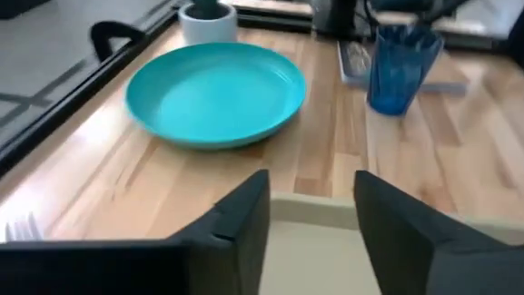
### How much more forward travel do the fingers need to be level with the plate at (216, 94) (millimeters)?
340

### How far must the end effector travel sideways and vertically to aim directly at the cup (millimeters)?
right by 132, then up by 4

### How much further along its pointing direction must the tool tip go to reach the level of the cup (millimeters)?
303

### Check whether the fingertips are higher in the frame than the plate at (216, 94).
no

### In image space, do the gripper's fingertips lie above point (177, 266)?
yes

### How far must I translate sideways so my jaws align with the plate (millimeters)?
left by 126

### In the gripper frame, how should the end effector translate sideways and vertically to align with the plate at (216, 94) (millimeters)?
left by 126, then down by 41

